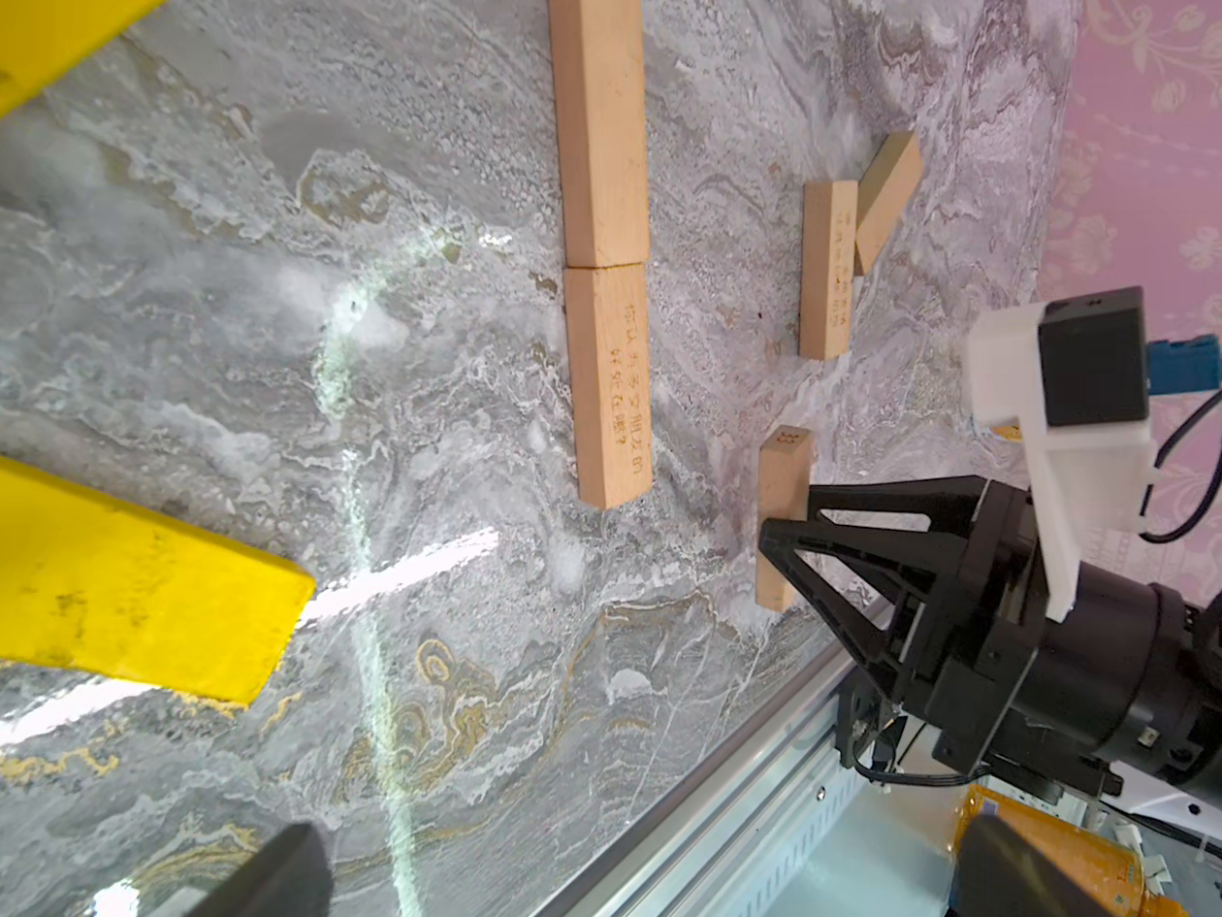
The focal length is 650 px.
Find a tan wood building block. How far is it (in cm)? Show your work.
Position in the image: (596, 21)
Edges: (556, 114), (645, 110)
Apparent size = √((645 − 556)² + (114 − 110)²) = 89 px
Real size ≈ 2.7 cm
Depth = focal length × real size ÷ apparent size = 650 × 2.7 ÷ 89 = 19.7 cm
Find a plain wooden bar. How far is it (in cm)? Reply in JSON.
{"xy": [829, 208], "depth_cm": 29.2}
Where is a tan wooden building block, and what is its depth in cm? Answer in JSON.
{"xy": [894, 171], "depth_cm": 32.9}
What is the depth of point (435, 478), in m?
0.189
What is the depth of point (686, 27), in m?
0.225
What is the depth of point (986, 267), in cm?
50.1
